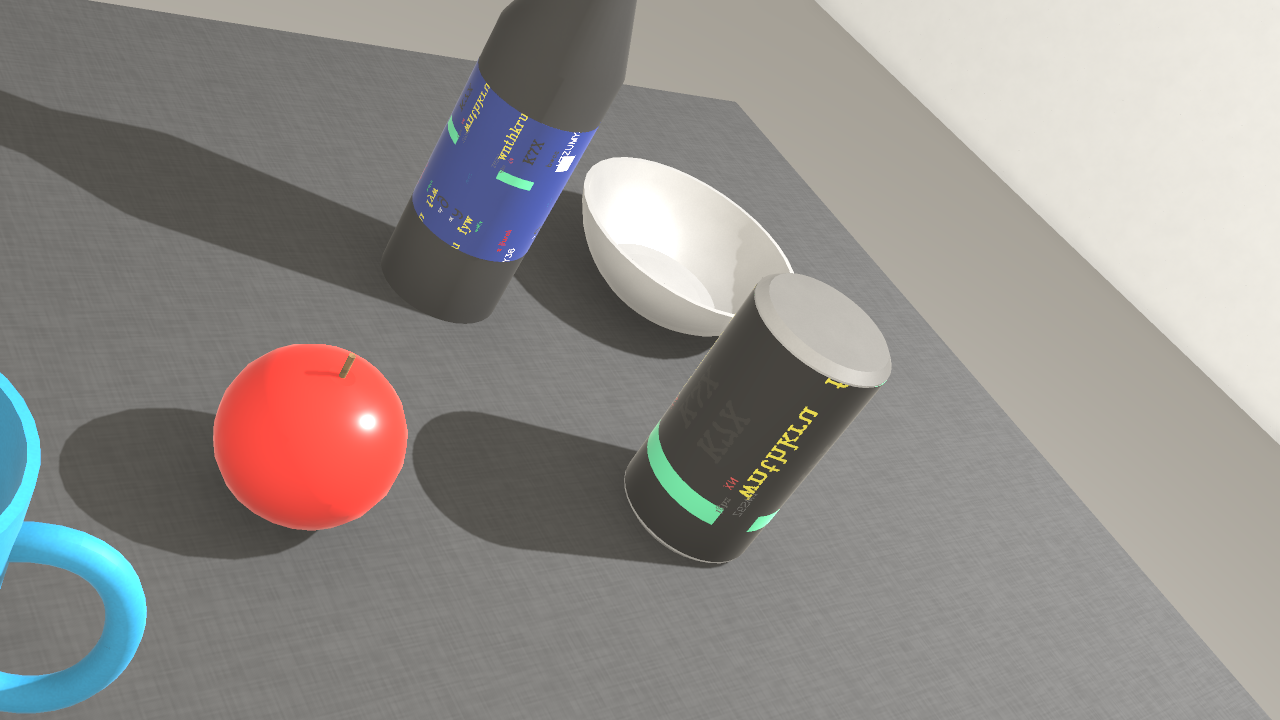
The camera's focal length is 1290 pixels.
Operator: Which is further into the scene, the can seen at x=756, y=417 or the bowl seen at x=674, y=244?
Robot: the bowl
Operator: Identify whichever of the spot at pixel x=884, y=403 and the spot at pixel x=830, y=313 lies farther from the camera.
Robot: the spot at pixel x=884, y=403
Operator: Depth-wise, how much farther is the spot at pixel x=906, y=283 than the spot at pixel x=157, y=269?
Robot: 246.9cm
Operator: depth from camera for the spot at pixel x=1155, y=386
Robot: 330.1cm
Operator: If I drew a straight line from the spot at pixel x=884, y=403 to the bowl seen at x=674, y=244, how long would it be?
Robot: 15.5cm
